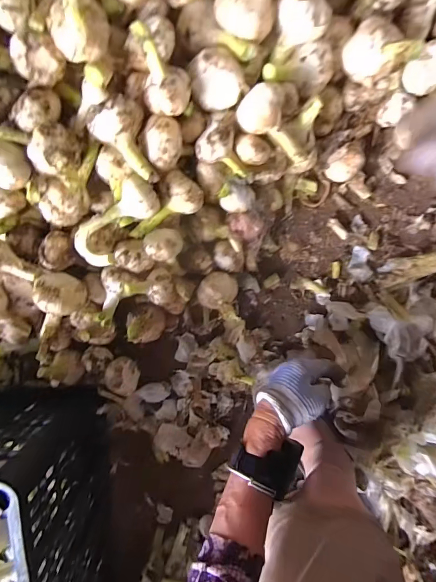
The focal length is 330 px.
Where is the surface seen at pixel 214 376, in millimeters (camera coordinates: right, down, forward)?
(-6, 136, 531)

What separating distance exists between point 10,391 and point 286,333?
453mm

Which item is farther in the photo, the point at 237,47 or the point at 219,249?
the point at 219,249

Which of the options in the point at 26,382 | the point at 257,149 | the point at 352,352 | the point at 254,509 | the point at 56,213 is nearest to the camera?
the point at 254,509

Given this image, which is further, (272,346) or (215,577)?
(272,346)

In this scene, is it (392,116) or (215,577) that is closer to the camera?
(215,577)

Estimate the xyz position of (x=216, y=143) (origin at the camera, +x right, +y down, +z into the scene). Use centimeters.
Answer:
(-0.1, -16.9, 38.0)

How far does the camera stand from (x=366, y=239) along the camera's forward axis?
0.510 meters

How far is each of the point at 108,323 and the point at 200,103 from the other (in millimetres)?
315

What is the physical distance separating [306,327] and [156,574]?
49.5 cm

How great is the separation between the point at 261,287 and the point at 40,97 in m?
0.371

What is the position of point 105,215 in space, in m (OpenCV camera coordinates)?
(-0.138, -0.093, 0.407)

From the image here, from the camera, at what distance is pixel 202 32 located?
37.4 centimetres

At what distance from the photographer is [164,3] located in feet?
1.207

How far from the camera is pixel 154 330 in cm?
50.5

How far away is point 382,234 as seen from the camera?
1.656 ft

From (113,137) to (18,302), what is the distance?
269 mm

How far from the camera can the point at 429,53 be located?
0.407m

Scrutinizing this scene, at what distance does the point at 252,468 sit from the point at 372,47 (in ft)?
1.598

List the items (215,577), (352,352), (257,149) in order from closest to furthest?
(215,577) < (257,149) < (352,352)

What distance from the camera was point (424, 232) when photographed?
49.7 centimetres

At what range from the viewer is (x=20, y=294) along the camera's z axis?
1.506 ft

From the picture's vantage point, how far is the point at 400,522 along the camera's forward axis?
47.3 centimetres
